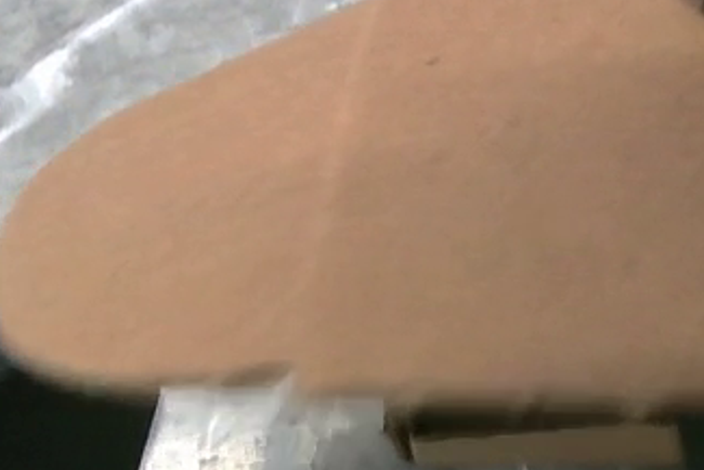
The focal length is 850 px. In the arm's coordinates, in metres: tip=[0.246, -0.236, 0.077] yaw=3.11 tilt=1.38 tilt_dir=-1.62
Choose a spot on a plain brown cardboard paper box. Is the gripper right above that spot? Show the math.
Plain brown cardboard paper box: pixel (518, 180)
Going straight down, the gripper lands at: (416, 275)
Gap right in the image ~ 0.007 m
Gap up in the image ~ -0.022 m (as if seen from straight overhead; perspective puts the point's pixel above the landing spot)
Image right, in the arm's axes = (cos(yaw), sin(yaw)) = (cos(3.11), sin(3.11)) = (-1.000, 0.032)
Image up, in the arm's axes = (-sin(yaw), cos(yaw)) = (-0.032, -1.000)
Move = gap right * image right + gap up * image up = 0.007 * (-1.000, 0.032) + (-0.022) * (-0.032, -1.000) = (-0.006, 0.022) m
Target = tip + move = (0.246, -0.236) + (-0.006, 0.022) = (0.240, -0.214) m
Length of the move = sqrt((-0.006)**2 + 0.022**2) = 0.023 m
Lined up (within 0.02 m)? 0.023 >= 0.02, so no
